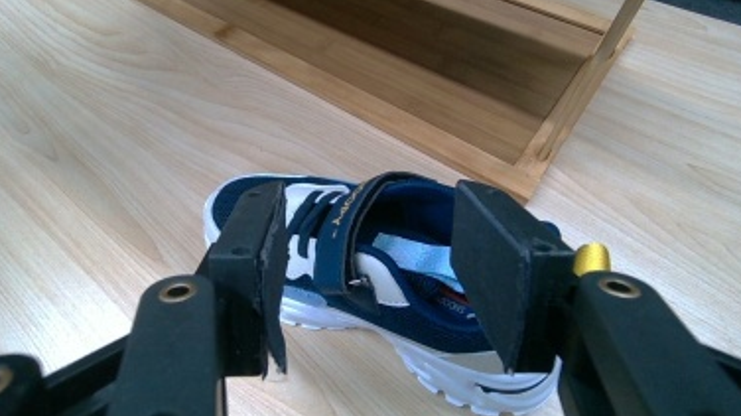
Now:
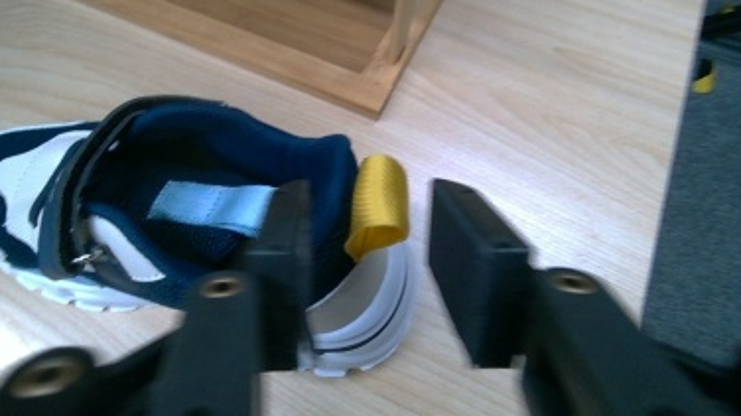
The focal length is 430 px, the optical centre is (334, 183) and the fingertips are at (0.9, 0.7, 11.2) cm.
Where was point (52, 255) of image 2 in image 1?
[337, 275]
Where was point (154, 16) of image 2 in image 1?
[343, 97]
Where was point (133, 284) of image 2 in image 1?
[376, 307]
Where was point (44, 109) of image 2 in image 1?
[251, 157]
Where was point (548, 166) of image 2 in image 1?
[682, 269]
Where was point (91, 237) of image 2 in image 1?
[356, 268]
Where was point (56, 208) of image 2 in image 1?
[343, 243]
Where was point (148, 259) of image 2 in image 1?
[401, 290]
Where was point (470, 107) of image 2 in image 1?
[607, 206]
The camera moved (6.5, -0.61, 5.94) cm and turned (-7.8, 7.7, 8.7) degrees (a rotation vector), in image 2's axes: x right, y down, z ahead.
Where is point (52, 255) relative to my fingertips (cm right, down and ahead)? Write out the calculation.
Same point in image 1: (337, 275)
Lens distortion: small
With the camera's turn undone = (337, 275) rotated by (7.8, -7.7, -8.7) degrees = (289, 219)
Shift in x = 289 - 52 = 237 px
Pixels from centre = 289 - 334 = -45 px
Depth = (focal length · move right - pixels from centre · move ahead) / shift = (430 · 6.5 - (-45) · 5.94) / 237 = (2795 - (-267.3)) / 237 = 3062.3 / 237 = 12.9 cm
Right of the camera = (x - centre x) · depth / focal length = (52 - 334) · 12.9 / 430 = -8.5 cm
Down from the camera = (y - centre y) · depth / focal length = (255 - 183) · 12.9 / 430 = 2.2 cm
Offset = (right, down, depth) - fingertips = (-8.5, 2.2, 12.9) - (0.9, 0.7, 11.2) = (-9.4, 1.5, 1.7) cm
Would closing now pinch that exact spot? no
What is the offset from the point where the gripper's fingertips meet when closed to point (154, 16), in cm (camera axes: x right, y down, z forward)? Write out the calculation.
Same point in image 1: (343, 97)
Lens distortion: small
With the camera's turn undone = (343, 97) rotated by (7.8, -7.7, -8.7) degrees = (266, 37)
Shift in x = 266 - 154 = 112 px
Pixels from centre = 266 - 334 = -68 px
Depth = (focal length · move right - pixels from centre · move ahead) / shift = (430 · 6.5 - (-68) · 5.94) / 112 = (2795 - (-403.92)) / 112 = 3198.92 / 112 = 28.6 cm
Right of the camera = (x - centre x) · depth / focal length = (154 - 334) · 28.6 / 430 = -12.0 cm
Down from the camera = (y - centre y) · depth / focal length = (16 - 183) · 28.6 / 430 = -11.1 cm
Offset = (right, down, depth) - fingertips = (-12.0, -11.1, 28.6) - (0.9, 0.7, 11.2) = (-12.9, -11.8, 17.4) cm
Would closing now pinch that exact spot? no
